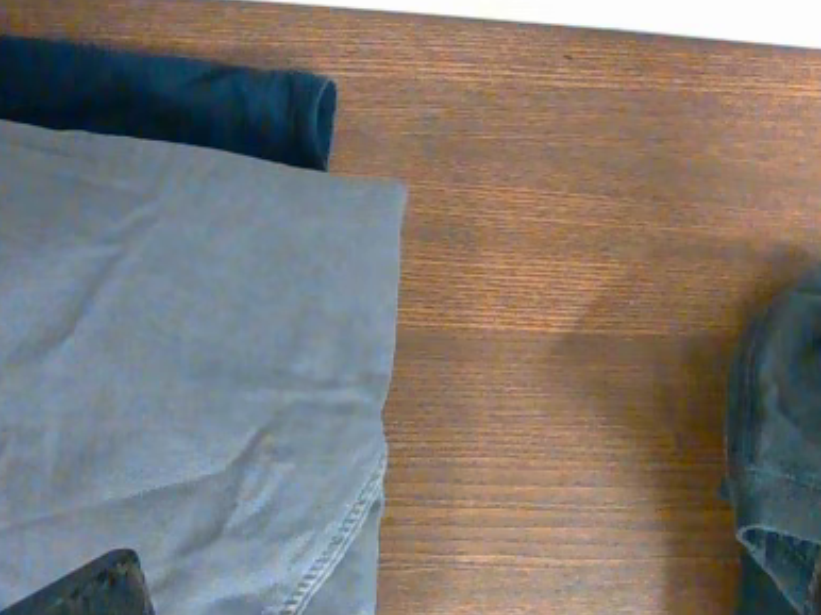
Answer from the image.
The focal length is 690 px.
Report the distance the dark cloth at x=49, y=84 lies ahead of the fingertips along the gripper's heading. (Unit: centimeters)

22.4 centimeters

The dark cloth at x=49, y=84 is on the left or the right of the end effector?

left

